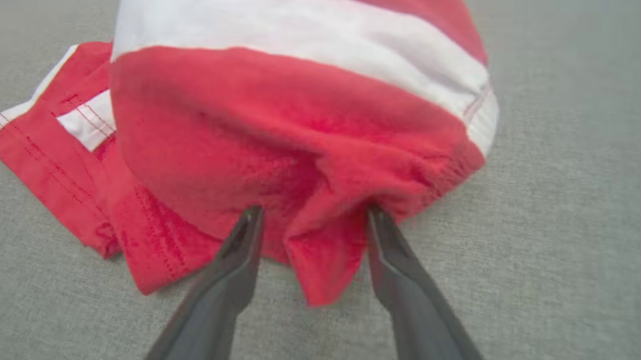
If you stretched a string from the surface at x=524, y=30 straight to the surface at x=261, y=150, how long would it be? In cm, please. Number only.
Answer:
19.3
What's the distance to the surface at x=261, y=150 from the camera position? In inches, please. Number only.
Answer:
3.9
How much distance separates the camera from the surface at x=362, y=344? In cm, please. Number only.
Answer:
11.2
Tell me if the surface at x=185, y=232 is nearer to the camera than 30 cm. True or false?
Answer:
true
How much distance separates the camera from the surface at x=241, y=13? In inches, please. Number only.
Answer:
4.1
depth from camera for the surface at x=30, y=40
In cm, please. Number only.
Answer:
28.0
